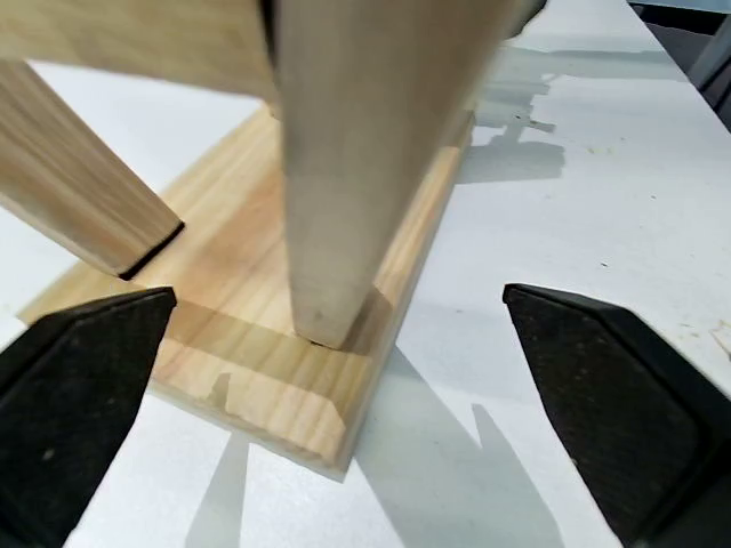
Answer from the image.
Tell me how far into the scene point (595, 170) sits, measured from the camera. Give it in cm. Number only. 22.6
What's the camera's distance to point (127, 420)? Give it in cm. Number only. 7.7
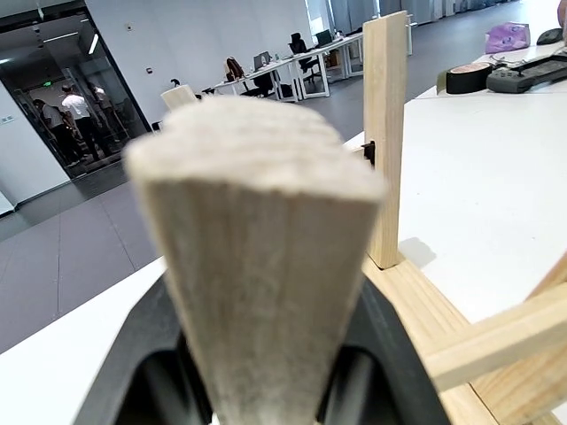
Tell me how far into the scene point (411, 296) sits, measured from the camera. Give it in cm. Number only. 24.4
What's the camera's distance to point (157, 309)? Give it in cm. Number only. 6.1
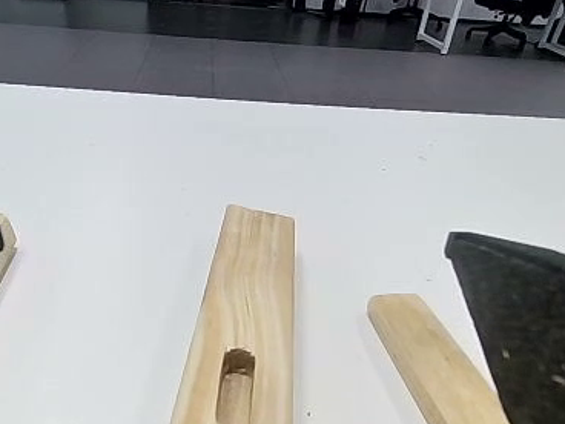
Tell me how far into the scene point (172, 212) sits, measured from the camera. Give it in cm. Number only. 27.1
What's the camera's distance to point (171, 106)? Give it in cm. Number only. 42.5
